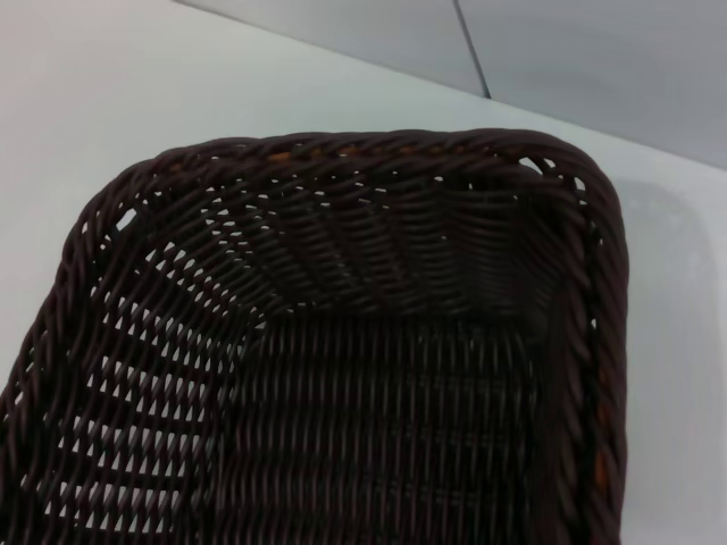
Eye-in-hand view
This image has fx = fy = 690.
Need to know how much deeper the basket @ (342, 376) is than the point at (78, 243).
Along the depth axis, the basket @ (342, 376) lies beyond the point at (78, 243) by 42 mm.
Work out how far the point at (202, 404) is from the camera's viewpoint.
The range from the camera to the point at (202, 404) is 290 mm.
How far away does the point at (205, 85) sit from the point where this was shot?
From the viewpoint of this photo, the point at (205, 85) is 396 mm away.
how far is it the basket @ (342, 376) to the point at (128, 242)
The vector from the basket @ (342, 376) to the point at (128, 242) has a length of 101 mm.
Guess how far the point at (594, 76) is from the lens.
The camera sees the point at (594, 76) at a depth of 268 mm.
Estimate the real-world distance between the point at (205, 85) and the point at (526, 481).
Measured point to point, the point at (205, 85) and the point at (526, 481) are 278 mm apart.
